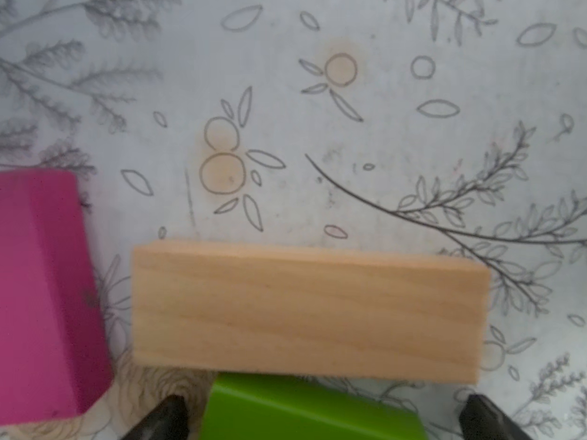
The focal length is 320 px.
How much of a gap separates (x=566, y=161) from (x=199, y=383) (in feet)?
0.405

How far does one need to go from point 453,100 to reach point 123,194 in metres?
0.096

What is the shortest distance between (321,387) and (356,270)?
0.039 meters

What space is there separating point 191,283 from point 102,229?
3.4cm

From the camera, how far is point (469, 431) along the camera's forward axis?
86mm

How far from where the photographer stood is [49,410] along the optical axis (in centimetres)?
8.8

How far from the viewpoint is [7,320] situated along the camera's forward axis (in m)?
0.088

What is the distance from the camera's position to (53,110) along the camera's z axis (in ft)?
0.311

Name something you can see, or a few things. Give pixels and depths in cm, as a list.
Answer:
- tan wood block (308, 311): 8.0 cm

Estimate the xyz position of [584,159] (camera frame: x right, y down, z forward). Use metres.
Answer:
(0.083, -0.016, 0.082)

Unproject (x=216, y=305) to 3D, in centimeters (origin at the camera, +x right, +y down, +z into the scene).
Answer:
(-1.9, 2.0, 8.2)

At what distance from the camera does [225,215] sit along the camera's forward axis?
93 millimetres

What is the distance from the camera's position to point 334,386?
0.308 ft

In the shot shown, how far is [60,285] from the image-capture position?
0.087m

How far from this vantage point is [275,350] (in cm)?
8.1
